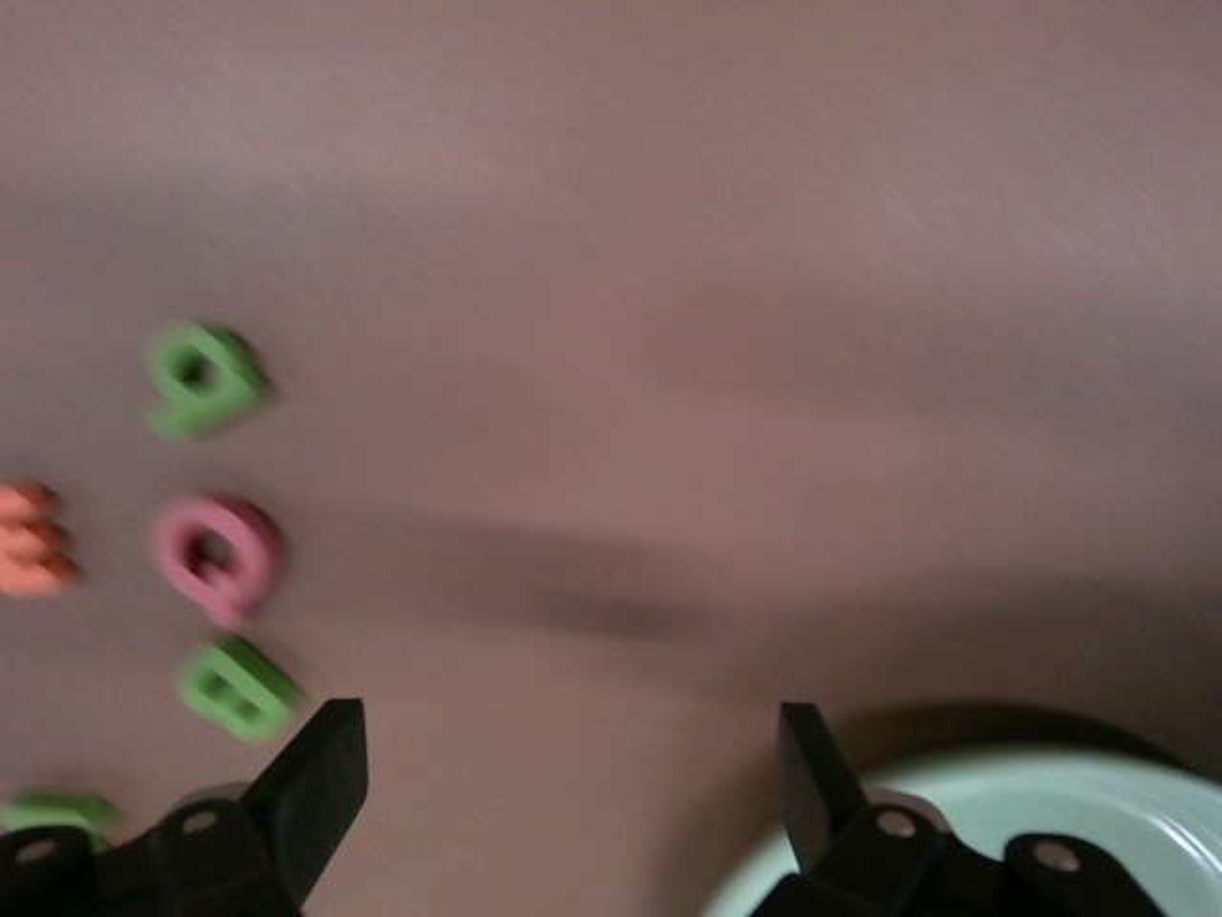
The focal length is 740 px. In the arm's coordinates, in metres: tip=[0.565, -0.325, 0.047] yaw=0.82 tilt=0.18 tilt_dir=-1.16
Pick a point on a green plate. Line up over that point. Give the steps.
Green plate: at (1070, 812)
Spot straight below the gripper: (595, 628)
Gap right in the picture ≈ 0.140 m
Gap up in the picture ≈ -0.055 m
Picture right, in the arm's axes = (cos(yaw), sin(yaw)) = (cos(0.82), sin(0.82)) = (0.682, 0.731)
Picture up, in the arm's axes = (-sin(yaw), cos(yaw)) = (-0.731, 0.682)
Move = gap right × picture right + gap up × picture up = 0.140 × (0.682, 0.731) + (-0.055) × (-0.731, 0.682) = (0.136, 0.065) m
Target = tip + move = (0.565, -0.325) + (0.136, 0.065) = (0.701, -0.260) m
Length of the move = √(0.136² + 0.065²) = 0.151 m
Lined up to begin with (within 0.02 m)? 0.151 ≥ 0.02, so no
